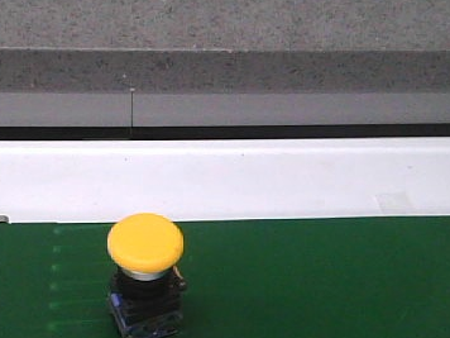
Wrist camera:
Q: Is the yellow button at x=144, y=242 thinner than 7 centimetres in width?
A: Yep
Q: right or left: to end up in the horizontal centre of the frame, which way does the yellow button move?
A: Right
